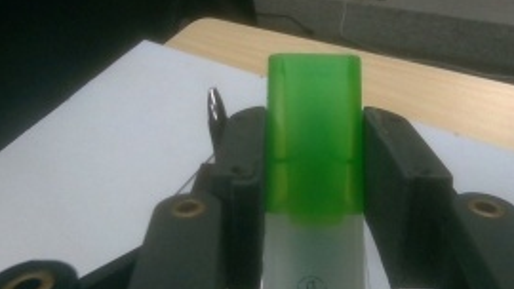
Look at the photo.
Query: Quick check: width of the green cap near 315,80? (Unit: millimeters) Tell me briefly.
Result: Something like 20 mm.
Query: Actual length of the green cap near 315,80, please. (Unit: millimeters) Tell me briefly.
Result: I'd say 34 mm.
